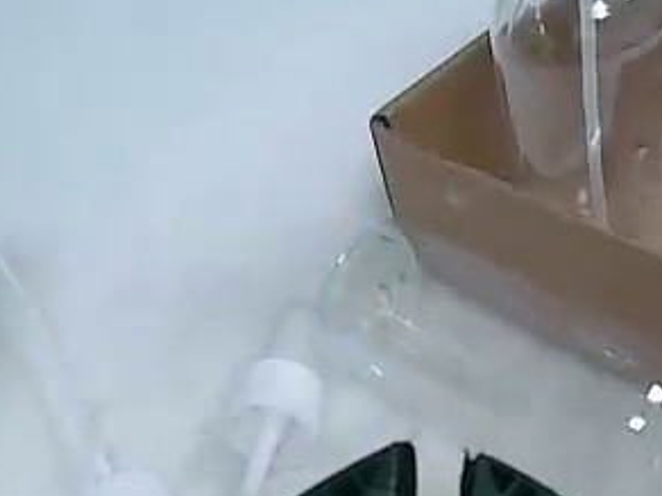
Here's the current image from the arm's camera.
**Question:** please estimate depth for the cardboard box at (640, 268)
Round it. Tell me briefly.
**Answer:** Close to 8in.

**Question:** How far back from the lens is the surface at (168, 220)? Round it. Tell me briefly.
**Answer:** 13in.

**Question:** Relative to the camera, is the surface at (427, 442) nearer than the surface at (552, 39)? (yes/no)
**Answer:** No

